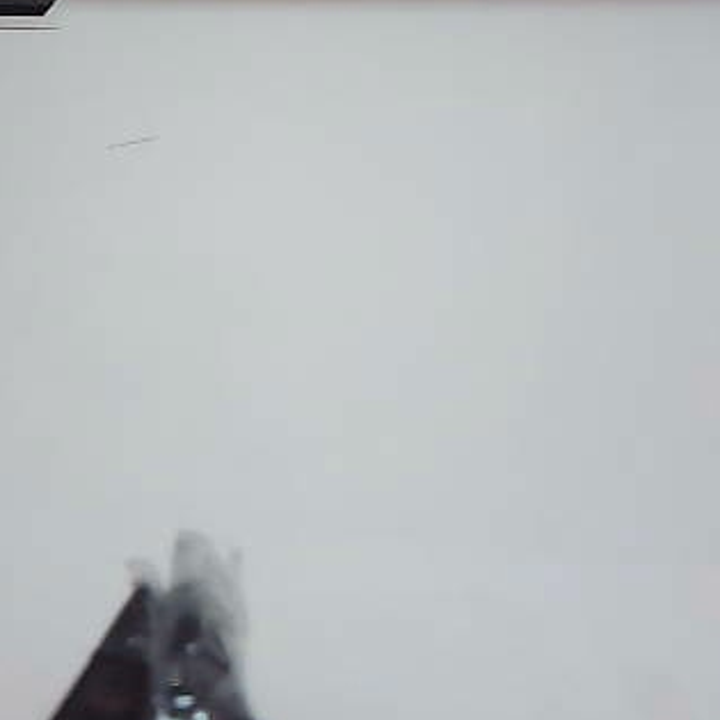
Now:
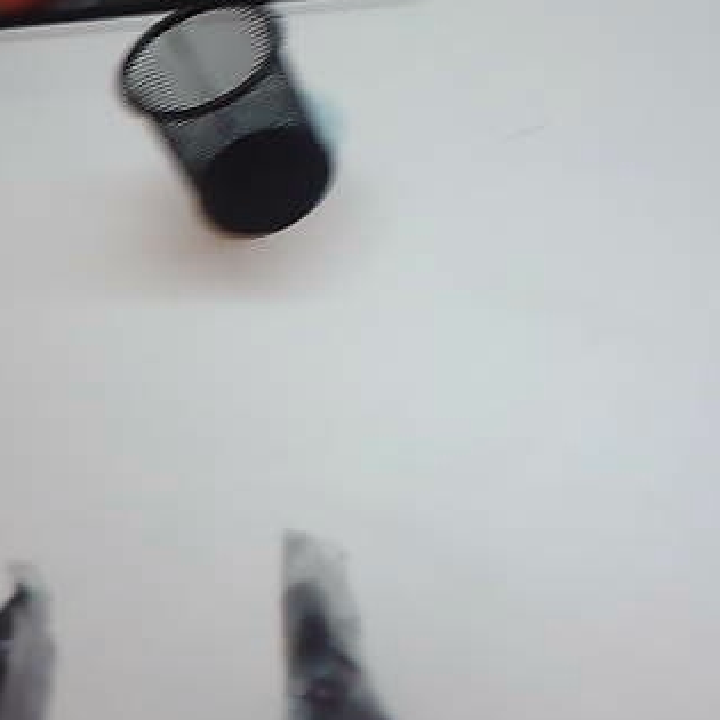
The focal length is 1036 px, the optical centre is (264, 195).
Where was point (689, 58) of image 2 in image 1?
[317, 97]
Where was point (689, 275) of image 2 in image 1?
[286, 281]
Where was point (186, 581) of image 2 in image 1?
out of view
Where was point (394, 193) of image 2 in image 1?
out of view
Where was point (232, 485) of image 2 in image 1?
out of view
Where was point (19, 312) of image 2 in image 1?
out of view
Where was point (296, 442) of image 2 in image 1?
out of view
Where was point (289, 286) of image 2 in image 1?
out of view
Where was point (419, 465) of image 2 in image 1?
out of view
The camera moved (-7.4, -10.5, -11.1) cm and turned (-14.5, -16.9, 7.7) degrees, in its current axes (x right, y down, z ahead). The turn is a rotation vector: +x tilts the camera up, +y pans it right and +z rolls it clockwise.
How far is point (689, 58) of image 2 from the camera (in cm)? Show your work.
Same point in image 1: (317, 97)
Lens distortion: small
With the camera's turn undone = (317, 97) rotated by (14.5, 16.9, -7.7) degrees = (617, -226)
Disparity in y = -226 - 58 = -284 px
Pixels from centre = -226 - 195 = -421 px
Depth = (focal length * move down - pixels from centre * move ahead) / disparity = (1036 * (-10.5) - (-421) * (-11.1)) / (-284) = (-10878 - 4673.1) / (-284) = -15551.1 / (-284) = 54.8 cm
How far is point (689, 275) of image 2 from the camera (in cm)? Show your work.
Same point in image 1: (286, 281)
Lens distortion: small
With the camera's turn undone = (286, 281) rotated by (14.5, 16.9, -7.7) degrees = (600, -13)
Disparity in y = -13 - 275 = -288 px
Pixels from centre = -13 - 195 = -208 px
Depth = (focal length * move down - pixels from centre * move ahead) / disparity = (1036 * (-10.5) - (-208) * (-11.1)) / (-288) = (-10878 - 2308.8) / (-288) = -13186.8 / (-288) = 45.8 cm
